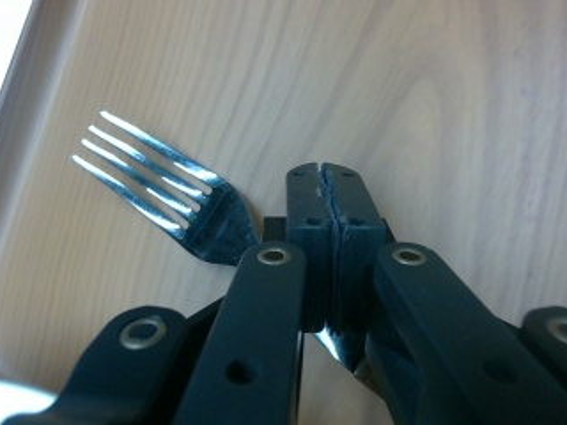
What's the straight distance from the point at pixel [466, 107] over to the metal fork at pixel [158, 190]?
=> roughly 9.8cm
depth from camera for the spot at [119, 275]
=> roughly 12.8cm
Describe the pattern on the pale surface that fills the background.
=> wavy wood grain lines
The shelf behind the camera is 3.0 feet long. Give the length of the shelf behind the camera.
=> The shelf behind the camera is 3.0 feet long.
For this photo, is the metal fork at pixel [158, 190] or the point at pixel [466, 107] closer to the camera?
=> the point at pixel [466, 107]
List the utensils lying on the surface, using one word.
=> fork
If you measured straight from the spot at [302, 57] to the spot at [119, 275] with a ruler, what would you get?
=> roughly 9.2cm
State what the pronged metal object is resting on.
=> on a wood-grain surface
